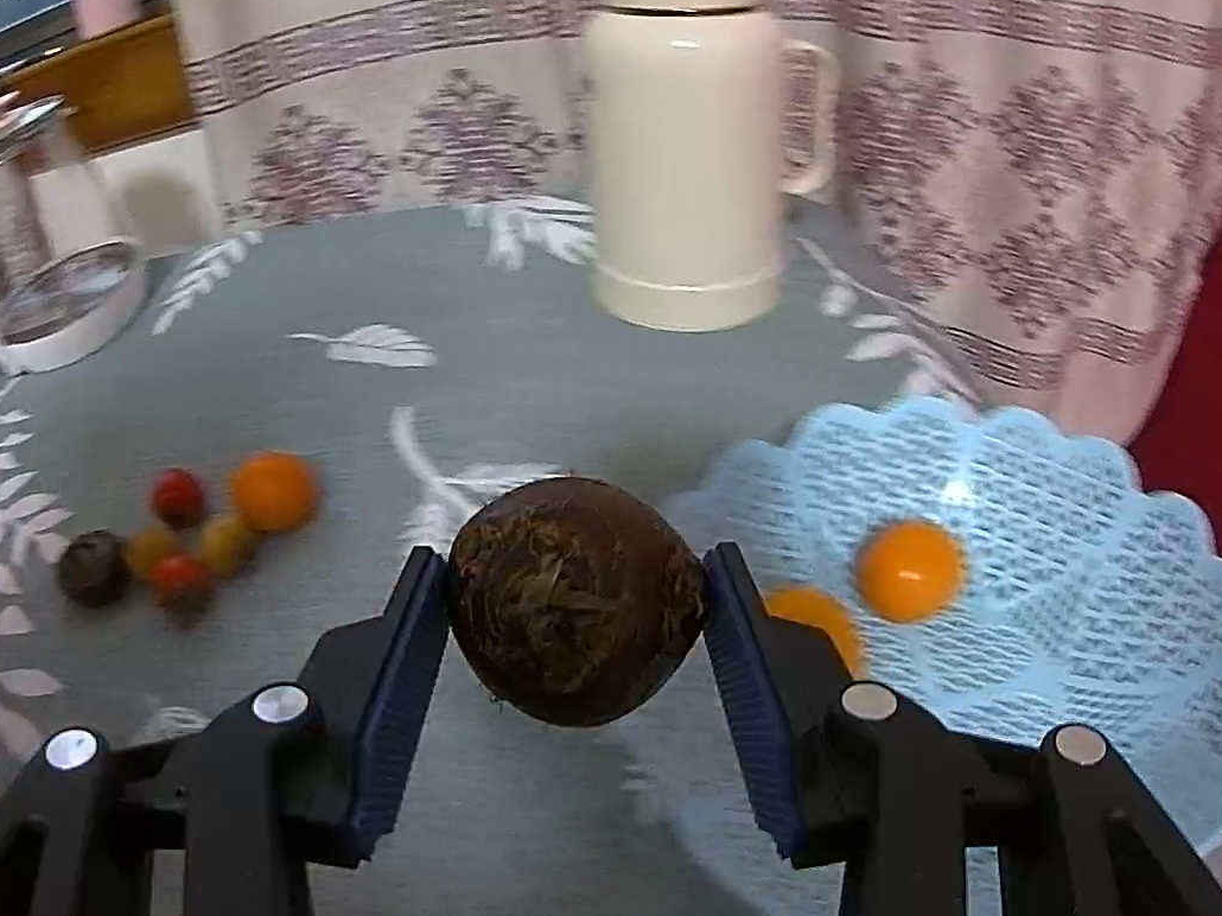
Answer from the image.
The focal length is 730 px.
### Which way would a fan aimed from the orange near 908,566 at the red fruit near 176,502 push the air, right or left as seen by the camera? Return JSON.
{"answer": "left"}

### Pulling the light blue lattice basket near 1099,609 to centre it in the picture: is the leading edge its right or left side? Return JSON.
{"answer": "left"}

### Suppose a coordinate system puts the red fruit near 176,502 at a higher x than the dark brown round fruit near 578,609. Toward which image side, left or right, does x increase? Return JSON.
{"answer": "left"}

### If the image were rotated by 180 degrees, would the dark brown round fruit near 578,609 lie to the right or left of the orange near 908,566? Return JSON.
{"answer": "right"}

